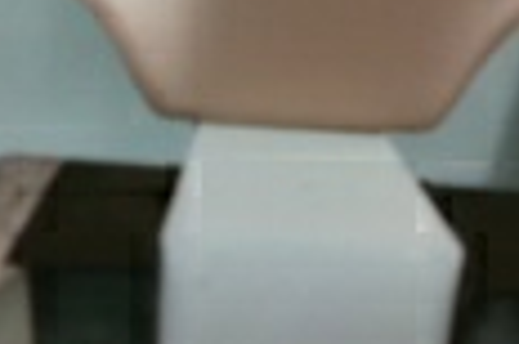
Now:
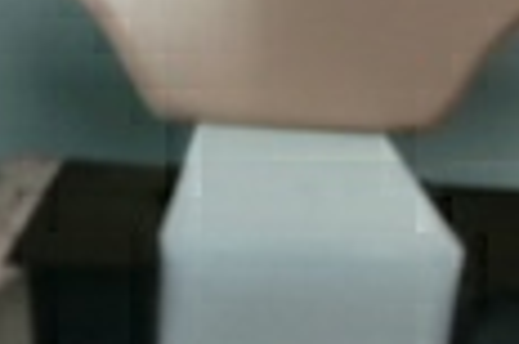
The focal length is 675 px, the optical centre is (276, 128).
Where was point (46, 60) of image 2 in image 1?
out of view
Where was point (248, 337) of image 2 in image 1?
out of view
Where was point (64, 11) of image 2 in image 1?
out of view
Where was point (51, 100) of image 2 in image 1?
out of view
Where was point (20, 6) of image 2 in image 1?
out of view
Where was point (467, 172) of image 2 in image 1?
out of view
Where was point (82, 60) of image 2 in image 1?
out of view
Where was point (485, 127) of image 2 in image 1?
out of view
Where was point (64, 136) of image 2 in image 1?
out of view
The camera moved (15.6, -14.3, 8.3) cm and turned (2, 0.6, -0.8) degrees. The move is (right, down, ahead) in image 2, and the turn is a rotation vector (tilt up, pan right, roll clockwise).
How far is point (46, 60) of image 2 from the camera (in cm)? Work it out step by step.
Same point in image 1: out of view, so can't triangulate
Depth by eye ≈ 12.3 cm
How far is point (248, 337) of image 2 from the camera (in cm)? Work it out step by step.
Same point in image 1: out of view, so can't triangulate
Depth by eye ≈ 5.1 cm
